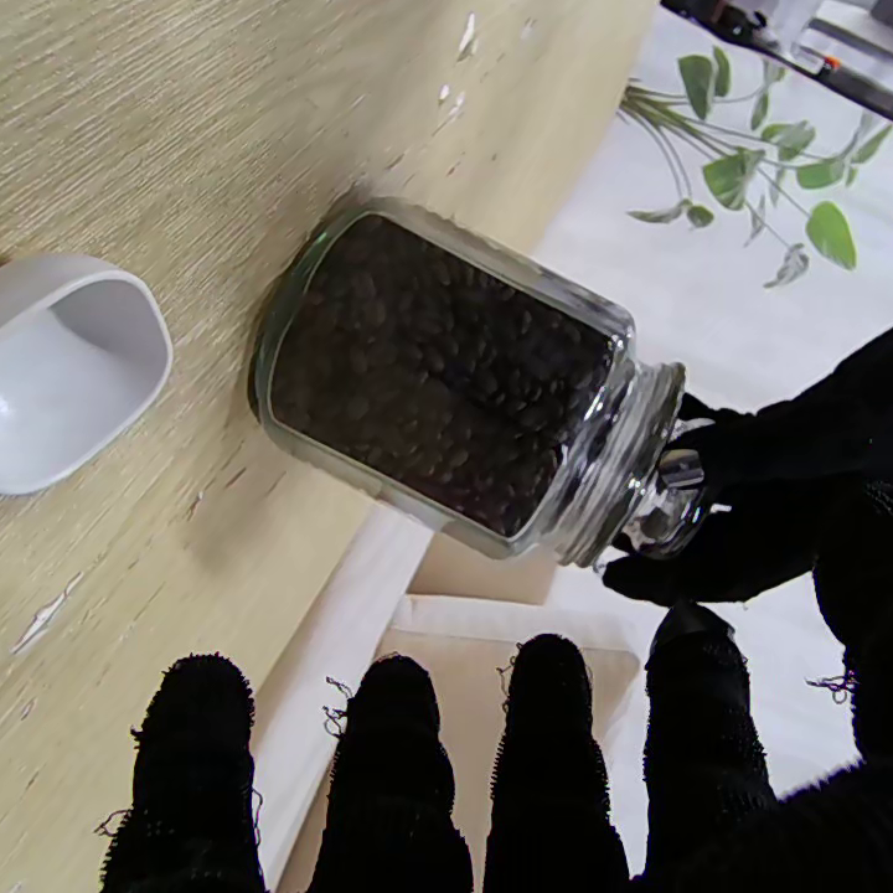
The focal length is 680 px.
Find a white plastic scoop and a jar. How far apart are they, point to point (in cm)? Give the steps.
White plastic scoop: at (34, 361), depth ≈ 13.0 cm
Jar: at (453, 382), depth ≈ 24.1 cm
Gap in the image plane ≈ 6.8 cm
Depth gap = 24.1 - 13.0 = 11.1 cm
Total distance = sqrt(gap in the image plane^2 + depth gap^2) = sqrt(6.8^2 + 11.1^2) = 13.0 cm
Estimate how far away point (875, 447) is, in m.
0.239
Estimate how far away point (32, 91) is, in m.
0.116
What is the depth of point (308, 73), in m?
0.193
